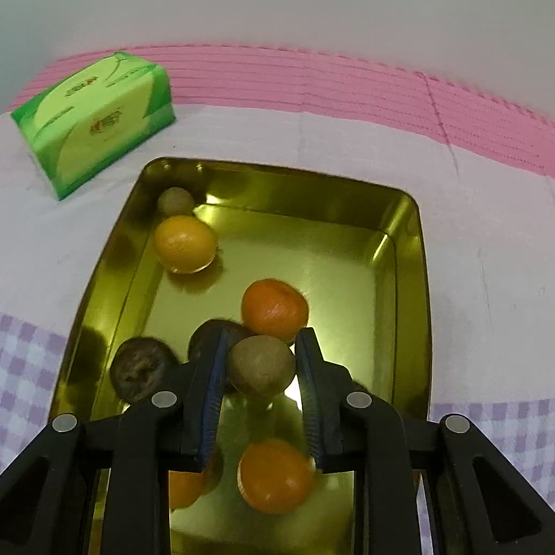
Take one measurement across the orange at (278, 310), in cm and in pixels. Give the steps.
Actual size ≈ 3.6 cm
Endpoints: (242, 299), (307, 319)
Apparent size = sqrt((307 - 242)^2 + (319 - 299)^2) = 68 px
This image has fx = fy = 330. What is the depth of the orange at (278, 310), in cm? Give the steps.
Distance = focal length * actual size / apparent size = 330 * 3.6 / 68 = 17.5 cm
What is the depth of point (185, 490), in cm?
12.5
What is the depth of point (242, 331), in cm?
16.6
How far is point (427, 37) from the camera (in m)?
0.316
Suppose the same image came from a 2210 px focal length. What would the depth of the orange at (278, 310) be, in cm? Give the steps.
Distance = focal length * actual size / apparent size = 2210 * 3.6 / 68 = 117.0 cm
